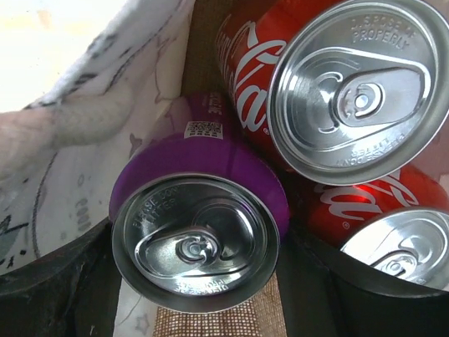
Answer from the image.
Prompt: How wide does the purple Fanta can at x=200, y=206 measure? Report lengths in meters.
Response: 0.056 m

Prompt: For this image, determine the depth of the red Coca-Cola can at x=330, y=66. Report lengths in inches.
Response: 3.3 in

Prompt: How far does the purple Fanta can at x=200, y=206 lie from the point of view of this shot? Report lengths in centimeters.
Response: 9.6 cm

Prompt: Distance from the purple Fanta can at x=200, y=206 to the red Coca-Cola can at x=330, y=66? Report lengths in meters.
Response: 0.052 m

